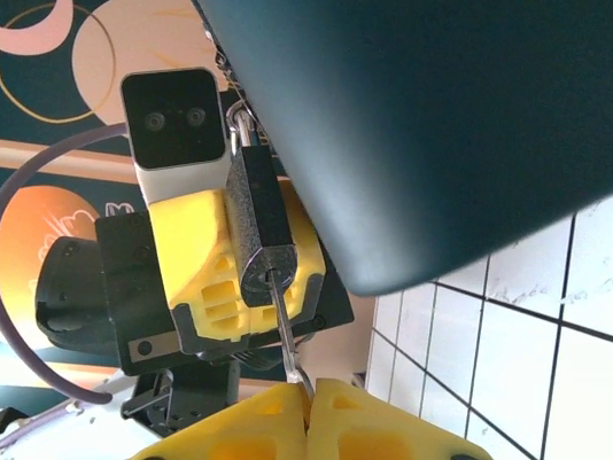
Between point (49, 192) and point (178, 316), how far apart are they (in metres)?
0.683

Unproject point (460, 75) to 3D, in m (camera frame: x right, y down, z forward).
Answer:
(0.014, -0.014, 0.043)

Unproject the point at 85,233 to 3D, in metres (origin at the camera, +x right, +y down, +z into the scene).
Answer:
(-0.356, 0.006, 0.718)

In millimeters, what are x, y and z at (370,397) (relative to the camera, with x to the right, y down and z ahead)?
(11, 30, 81)

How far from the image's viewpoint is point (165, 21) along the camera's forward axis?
2.414 ft

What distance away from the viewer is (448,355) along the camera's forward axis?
461 mm

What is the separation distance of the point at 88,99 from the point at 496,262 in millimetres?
650

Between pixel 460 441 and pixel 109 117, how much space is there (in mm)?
769

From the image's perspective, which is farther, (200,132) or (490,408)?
(490,408)

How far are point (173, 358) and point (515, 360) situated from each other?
0.908 ft

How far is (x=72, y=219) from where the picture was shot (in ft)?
2.345

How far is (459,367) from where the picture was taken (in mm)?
435

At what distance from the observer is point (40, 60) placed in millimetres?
704

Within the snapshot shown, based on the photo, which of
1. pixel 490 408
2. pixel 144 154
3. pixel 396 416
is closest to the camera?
pixel 396 416

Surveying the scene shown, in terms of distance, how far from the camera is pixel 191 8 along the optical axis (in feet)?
2.435

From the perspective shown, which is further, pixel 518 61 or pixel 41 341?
pixel 41 341

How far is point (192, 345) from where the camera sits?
0.159m

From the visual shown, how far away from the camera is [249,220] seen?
0.336ft

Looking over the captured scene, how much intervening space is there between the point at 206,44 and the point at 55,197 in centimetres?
34.8

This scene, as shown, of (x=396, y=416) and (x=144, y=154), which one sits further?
(x=144, y=154)

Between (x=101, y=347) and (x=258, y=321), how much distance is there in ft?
0.529

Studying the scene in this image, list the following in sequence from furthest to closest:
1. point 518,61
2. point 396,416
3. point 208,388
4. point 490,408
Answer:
point 490,408
point 208,388
point 396,416
point 518,61

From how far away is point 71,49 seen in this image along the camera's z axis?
712 millimetres
